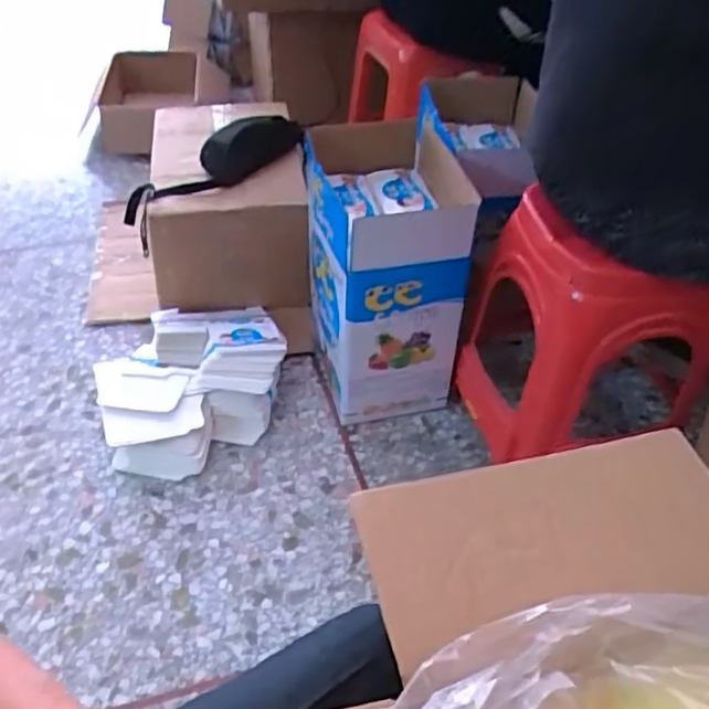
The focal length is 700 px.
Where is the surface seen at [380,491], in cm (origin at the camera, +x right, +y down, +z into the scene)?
(1.7, 9.0, 46.2)

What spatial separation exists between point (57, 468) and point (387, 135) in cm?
85.6

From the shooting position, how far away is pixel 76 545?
1194mm

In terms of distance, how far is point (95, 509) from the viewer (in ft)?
4.107

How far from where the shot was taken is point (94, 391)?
4.609ft

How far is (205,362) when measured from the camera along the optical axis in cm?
136.1

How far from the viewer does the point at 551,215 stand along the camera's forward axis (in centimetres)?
107.5

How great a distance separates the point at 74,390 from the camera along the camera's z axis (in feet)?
4.632

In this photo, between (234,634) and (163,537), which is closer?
(234,634)

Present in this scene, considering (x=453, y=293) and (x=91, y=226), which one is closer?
(x=453, y=293)

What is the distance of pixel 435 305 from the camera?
1.221 meters

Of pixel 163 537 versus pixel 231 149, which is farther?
pixel 231 149

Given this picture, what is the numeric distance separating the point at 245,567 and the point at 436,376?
50.6 cm

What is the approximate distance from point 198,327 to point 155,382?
6.52 inches

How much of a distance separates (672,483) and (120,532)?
3.288ft

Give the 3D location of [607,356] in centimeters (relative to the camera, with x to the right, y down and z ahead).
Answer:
(39.7, 0.3, 110.4)

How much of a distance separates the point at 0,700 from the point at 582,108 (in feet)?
2.981

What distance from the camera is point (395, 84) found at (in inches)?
76.95

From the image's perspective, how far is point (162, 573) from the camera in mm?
1162

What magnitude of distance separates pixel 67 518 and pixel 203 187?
702 mm

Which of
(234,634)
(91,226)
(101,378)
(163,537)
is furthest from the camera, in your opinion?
(91,226)

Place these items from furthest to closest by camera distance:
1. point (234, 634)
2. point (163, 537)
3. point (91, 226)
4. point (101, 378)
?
point (91, 226) → point (101, 378) → point (163, 537) → point (234, 634)

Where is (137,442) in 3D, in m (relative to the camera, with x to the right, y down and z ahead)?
(-0.392, 0.159, 1.273)
